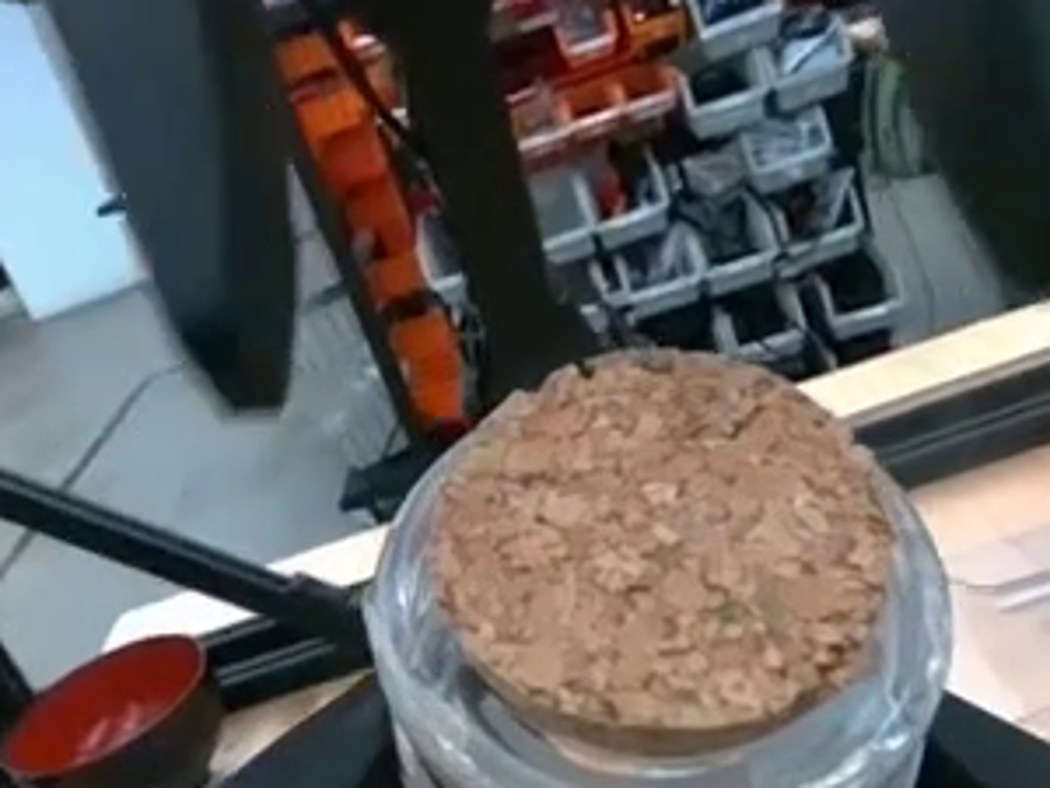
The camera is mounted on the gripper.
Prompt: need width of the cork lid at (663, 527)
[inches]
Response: 1.2

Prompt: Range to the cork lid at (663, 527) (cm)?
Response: 7.4

